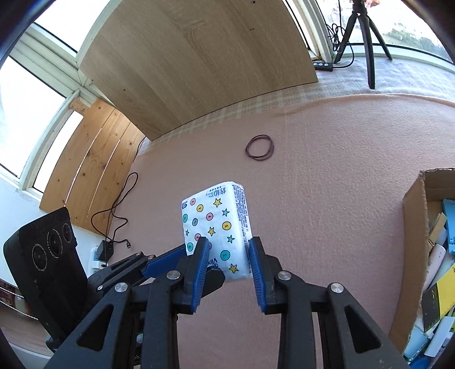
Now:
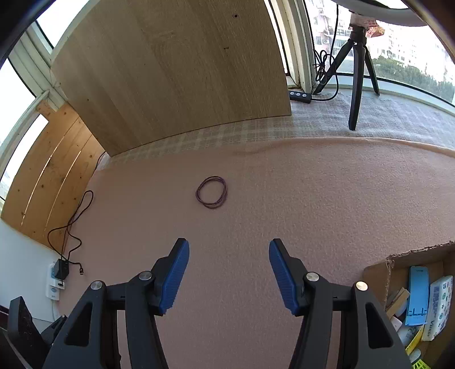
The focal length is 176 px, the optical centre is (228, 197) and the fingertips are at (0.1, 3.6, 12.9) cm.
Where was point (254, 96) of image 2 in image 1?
[283, 68]
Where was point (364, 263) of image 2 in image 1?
[402, 195]
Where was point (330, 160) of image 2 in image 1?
[358, 113]
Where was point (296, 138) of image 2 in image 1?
[326, 98]
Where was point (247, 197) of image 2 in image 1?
[292, 147]
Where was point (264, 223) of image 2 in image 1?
[310, 166]
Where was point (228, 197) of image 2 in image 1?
[275, 149]
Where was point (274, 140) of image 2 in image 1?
[307, 101]
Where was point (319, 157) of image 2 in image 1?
[348, 111]
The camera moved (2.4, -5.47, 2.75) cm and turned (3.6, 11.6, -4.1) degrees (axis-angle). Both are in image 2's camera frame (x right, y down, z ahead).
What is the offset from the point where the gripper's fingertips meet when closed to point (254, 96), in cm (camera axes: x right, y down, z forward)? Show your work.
Same point in image 1: (283, 68)
Lens distortion: too large to triangulate
Estimated depth ≈ 27.8 cm
Right of the camera ≈ 4.8 cm
Down from the camera ≈ -18.2 cm
Offset = (right, down, depth) - fingertips = (4.8, -18.2, 27.8) - (0.1, 3.6, 12.9) = (4.7, -21.8, 14.9) cm
If I closed now, would that point be between the fingertips? no
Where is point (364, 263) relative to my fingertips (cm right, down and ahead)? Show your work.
Same point in image 1: (402, 195)
Lens distortion: too large to triangulate
Estimated depth ≈ 14.5 cm
Right of the camera ≈ 15.6 cm
Down from the camera ≈ 7.7 cm
Offset = (right, down, depth) - fingertips = (15.6, 7.7, 14.5) - (0.1, 3.6, 12.9) = (15.5, 4.1, 1.6) cm
If I closed now, would that point be between the fingertips? no
